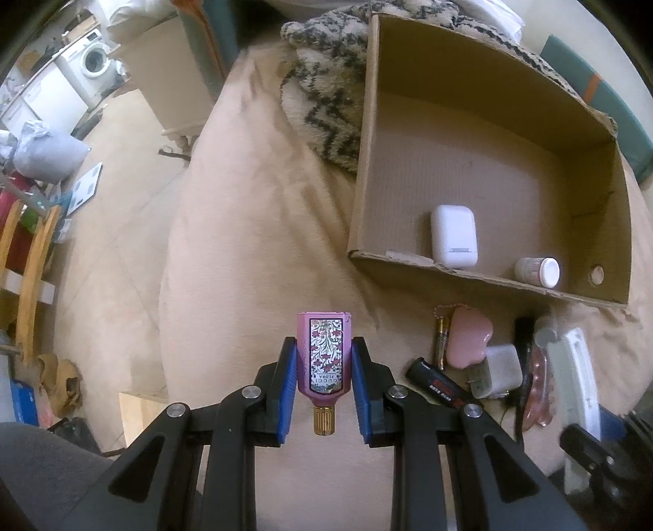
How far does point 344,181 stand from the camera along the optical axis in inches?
8.60

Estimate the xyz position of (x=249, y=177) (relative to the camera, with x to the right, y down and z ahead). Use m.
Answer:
(-0.072, -0.099, 0.226)

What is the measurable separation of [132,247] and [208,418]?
93.6cm

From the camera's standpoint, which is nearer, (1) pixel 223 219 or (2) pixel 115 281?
(1) pixel 223 219

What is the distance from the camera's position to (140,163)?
83.0cm

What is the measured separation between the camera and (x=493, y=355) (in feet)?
0.522

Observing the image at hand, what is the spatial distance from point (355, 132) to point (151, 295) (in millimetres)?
776

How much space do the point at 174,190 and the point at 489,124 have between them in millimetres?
950

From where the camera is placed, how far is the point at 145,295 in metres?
0.676

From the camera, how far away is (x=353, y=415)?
0.167 meters

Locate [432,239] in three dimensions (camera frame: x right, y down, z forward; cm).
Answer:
(9.2, -3.3, 19.7)

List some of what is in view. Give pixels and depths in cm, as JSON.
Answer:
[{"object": "pink perfume bottle", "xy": [325, 355], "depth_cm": 10.8}, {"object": "cardboard box", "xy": [482, 282], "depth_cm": 11.7}]

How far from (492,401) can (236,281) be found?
247mm

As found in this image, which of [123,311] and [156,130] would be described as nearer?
[123,311]

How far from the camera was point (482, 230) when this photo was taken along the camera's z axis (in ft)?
0.653

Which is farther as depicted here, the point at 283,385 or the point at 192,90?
the point at 192,90

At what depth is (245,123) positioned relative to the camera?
250 millimetres

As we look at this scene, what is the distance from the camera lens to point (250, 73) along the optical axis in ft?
0.942
